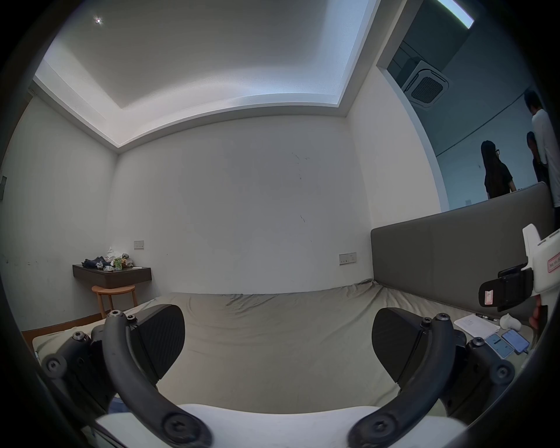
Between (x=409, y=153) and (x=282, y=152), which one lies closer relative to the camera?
(x=409, y=153)

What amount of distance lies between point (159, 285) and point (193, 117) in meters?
1.900

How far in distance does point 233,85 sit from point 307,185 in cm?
151.5

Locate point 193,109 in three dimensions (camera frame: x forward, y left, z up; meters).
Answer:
(1.557, 1.080, 1.433)

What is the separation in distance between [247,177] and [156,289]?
153.6 cm

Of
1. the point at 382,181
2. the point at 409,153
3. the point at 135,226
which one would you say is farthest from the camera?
the point at 135,226

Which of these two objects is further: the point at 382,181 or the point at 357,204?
the point at 357,204

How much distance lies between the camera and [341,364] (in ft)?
1.343

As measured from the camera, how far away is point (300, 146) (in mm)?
1589

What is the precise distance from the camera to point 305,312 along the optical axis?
924 millimetres

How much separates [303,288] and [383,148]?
140.6cm

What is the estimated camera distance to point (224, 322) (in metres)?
0.819

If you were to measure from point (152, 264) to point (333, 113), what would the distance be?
266.5cm

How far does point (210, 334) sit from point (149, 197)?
1659mm

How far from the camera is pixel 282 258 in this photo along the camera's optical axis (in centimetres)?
143.8

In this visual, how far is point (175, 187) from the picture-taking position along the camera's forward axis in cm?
151.7

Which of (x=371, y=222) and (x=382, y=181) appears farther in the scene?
(x=371, y=222)

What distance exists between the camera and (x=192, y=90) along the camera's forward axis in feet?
4.548

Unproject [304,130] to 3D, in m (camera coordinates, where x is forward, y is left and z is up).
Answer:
(1.621, -0.263, 1.034)

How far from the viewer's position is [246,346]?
577mm

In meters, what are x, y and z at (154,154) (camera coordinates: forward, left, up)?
(1.573, 1.581, 0.882)

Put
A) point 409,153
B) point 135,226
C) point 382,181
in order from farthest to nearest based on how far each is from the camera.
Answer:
point 135,226
point 382,181
point 409,153

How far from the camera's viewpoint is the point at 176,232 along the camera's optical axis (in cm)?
145.6
